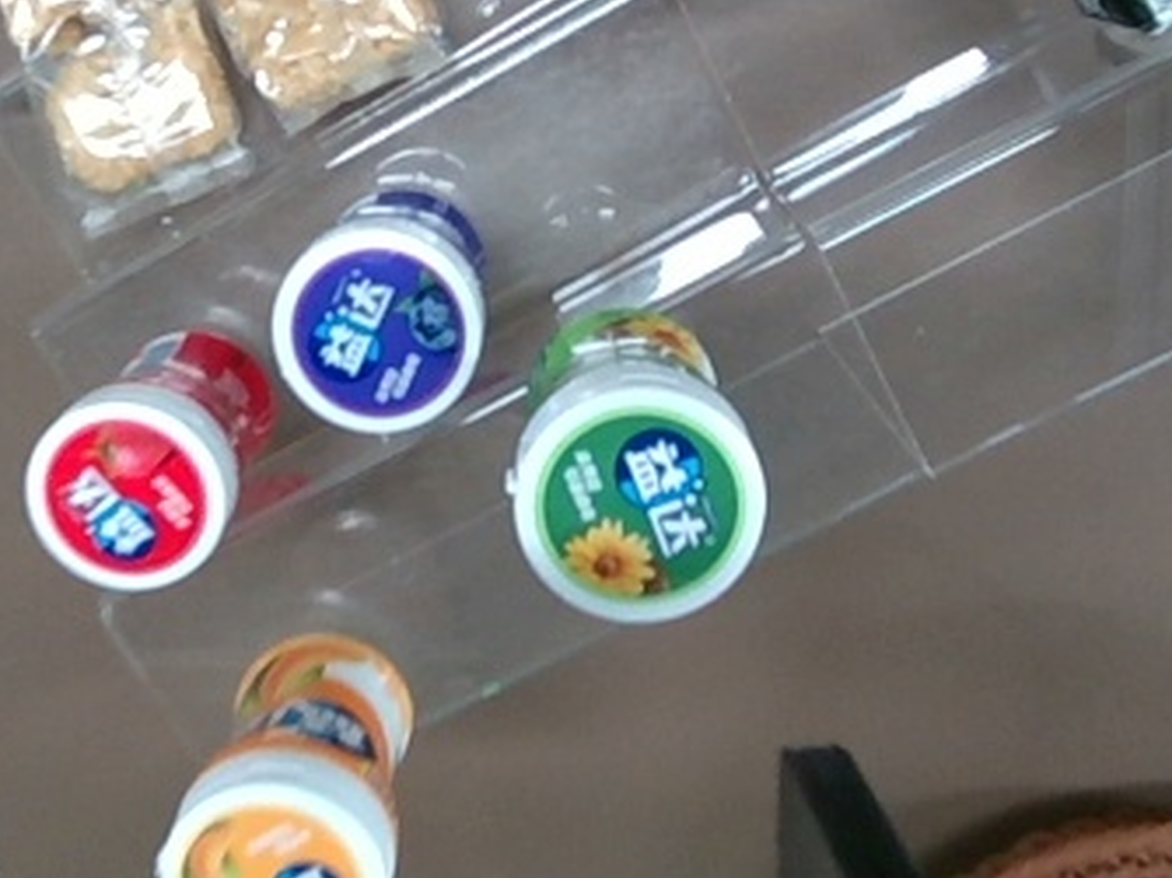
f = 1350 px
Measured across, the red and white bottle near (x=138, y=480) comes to 51 millimetres.
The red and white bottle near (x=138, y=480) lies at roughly 362 millimetres from the camera.
